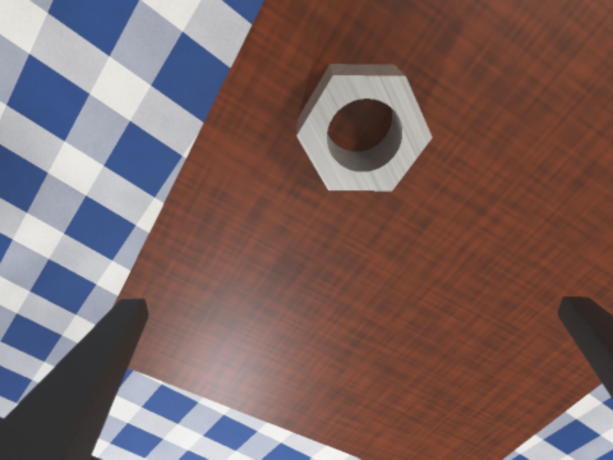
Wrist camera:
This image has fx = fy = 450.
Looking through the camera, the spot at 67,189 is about 18.0cm away.
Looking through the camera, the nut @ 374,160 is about 16.1cm away.
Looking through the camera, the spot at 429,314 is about 21.2cm away.
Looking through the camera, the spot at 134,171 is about 17.7cm away.
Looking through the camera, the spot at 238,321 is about 21.3cm away.
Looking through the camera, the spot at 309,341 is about 22.0cm away.
